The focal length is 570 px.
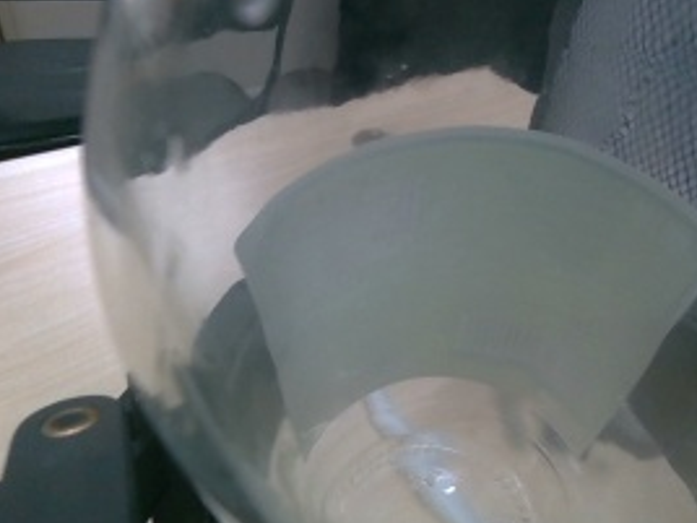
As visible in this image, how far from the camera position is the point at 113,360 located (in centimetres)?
27.9

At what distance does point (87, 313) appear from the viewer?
0.985 feet

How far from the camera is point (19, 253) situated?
0.33 m

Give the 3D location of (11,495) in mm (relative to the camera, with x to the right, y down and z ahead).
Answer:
(-32, 22, 56)

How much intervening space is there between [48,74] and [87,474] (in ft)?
3.76

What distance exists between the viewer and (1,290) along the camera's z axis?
12.11 inches

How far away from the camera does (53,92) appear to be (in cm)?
98.4

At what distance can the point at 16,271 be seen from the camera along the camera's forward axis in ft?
1.04

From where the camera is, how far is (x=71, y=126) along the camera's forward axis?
924 mm

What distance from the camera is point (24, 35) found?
1332 mm

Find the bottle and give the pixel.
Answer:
[435, 274]

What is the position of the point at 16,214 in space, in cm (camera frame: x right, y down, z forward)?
(-19.7, -2.8, 35.6)
